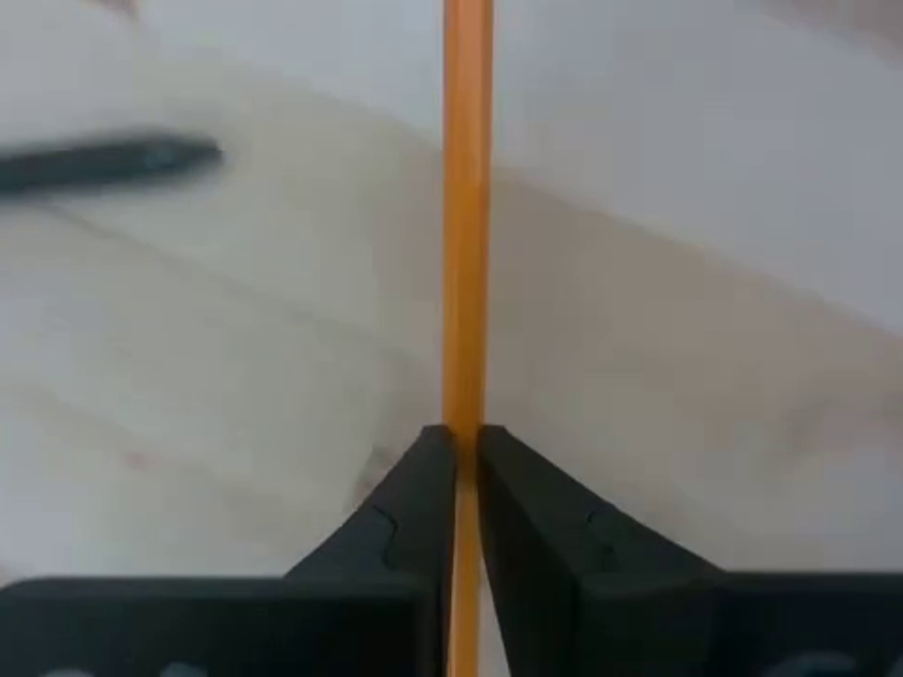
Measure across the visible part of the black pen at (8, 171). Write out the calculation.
Physical size ≈ 1.0 cm
Edge pixels: (5, 148), (12, 197)
Apparent size = √((12 − 5)² + (197 − 148)²) = 49 px
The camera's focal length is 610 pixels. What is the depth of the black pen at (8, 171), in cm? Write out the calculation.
Depth = focal length × physical size / apparent size = 610 × 1.0 / 49 = 12.4 cm
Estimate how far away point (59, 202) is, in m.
0.132
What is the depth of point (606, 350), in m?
0.123
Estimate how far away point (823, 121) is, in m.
0.109
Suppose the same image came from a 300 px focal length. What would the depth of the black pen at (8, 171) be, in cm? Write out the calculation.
Depth = focal length × physical size / apparent size = 300 × 1.0 / 49 = 6.1 cm
